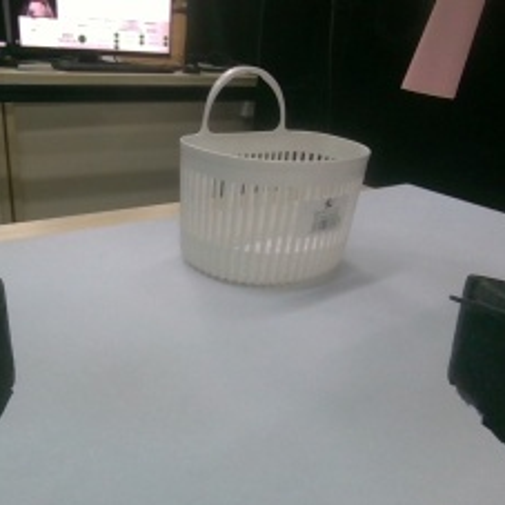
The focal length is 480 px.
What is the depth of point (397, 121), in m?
1.245
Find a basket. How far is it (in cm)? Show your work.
Location: (270, 183)
Endpoints: (180, 158), (355, 204)
Apparent size = √((355 - 180)² + (204 - 158)²) = 181 px
Physical size ≈ 13.9 cm
Distance = focal length × physical size / apparent size = 480 × 13.9 / 181 = 36.9 cm
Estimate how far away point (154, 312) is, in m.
0.334
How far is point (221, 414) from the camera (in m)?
0.245
